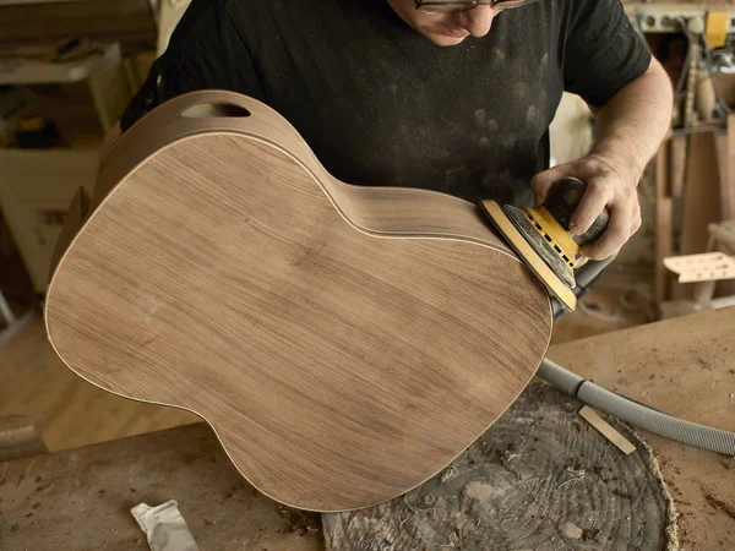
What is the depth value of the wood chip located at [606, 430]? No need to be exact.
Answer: Its depth is about 118cm.
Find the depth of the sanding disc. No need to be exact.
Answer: 104cm, roughly.
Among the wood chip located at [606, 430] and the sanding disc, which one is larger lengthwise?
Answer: The sanding disc is bigger in reality.
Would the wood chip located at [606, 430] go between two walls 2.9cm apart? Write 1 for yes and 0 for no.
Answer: 1
